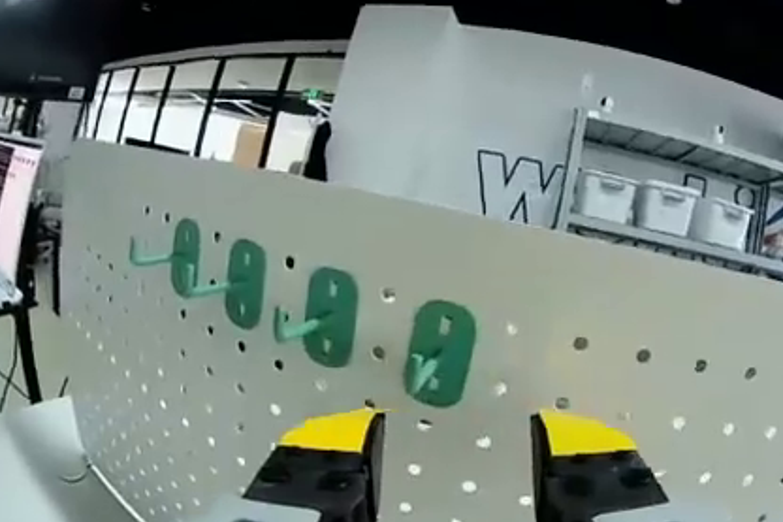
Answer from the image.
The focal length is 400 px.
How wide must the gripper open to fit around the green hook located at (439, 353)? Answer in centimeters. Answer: Side to side, the width of the green hook located at (439, 353) is about 2.5 cm.
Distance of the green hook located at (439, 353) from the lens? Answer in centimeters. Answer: The green hook located at (439, 353) is at a depth of 15.2 cm.
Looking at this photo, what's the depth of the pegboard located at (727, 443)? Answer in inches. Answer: From where the picture was taken, the pegboard located at (727, 443) is about 4.7 in away.
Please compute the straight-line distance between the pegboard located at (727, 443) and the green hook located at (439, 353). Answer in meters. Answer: From the pegboard located at (727, 443) to the green hook located at (439, 353) it is 0.134 m.
